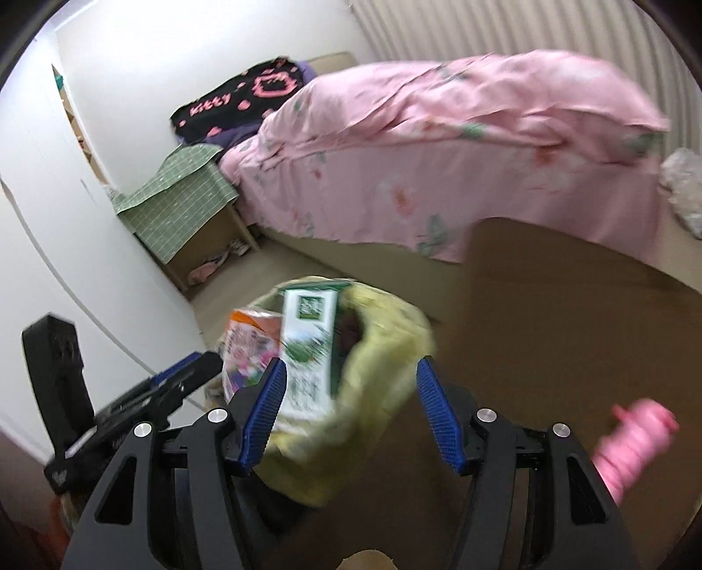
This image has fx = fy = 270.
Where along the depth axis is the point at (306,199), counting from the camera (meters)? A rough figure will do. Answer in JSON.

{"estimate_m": 0.87}

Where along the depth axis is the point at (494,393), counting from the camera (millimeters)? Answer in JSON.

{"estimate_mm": 158}

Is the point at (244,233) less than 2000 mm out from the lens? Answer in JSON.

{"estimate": true}

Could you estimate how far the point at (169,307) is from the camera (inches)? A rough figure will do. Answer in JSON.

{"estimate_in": 41}

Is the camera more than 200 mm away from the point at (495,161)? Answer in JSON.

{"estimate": true}

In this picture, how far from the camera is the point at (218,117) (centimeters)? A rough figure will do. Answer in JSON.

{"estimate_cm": 133}

